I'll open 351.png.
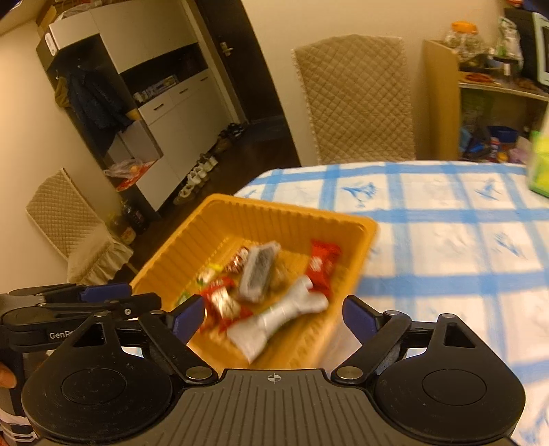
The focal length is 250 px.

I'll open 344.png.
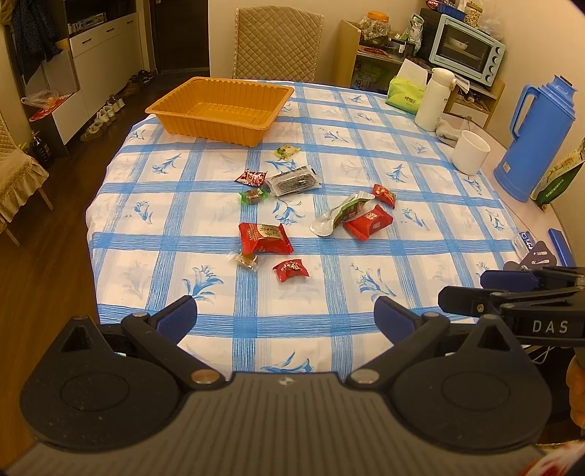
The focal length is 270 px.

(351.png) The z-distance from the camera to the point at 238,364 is 258 mm.
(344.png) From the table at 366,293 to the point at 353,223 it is 110 mm.
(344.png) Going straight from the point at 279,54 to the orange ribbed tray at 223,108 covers 815 mm.
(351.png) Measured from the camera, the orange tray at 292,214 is 316 mm away.
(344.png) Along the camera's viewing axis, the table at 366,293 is 340 mm out.
